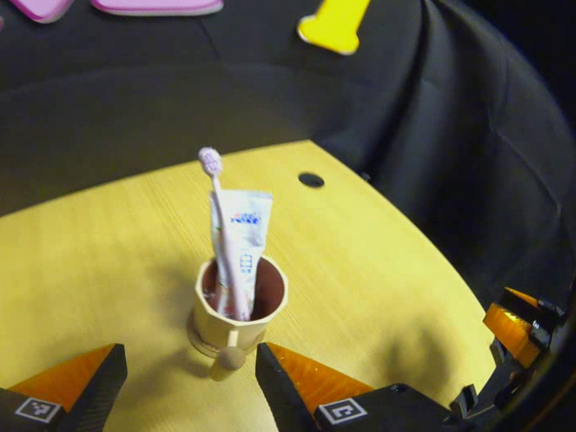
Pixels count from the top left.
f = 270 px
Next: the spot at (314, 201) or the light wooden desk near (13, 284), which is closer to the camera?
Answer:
The light wooden desk near (13, 284) is closer to the camera.
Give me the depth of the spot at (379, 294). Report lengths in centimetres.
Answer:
37.7 cm or so.
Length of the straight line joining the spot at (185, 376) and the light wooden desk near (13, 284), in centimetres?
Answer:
Around 26.9 cm, point to point.
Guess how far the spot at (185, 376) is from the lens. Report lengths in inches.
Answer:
8.4 in, roughly.
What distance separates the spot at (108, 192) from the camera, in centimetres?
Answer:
It's roughly 36.4 cm from the lens.
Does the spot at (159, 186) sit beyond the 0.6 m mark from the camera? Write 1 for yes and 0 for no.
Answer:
0
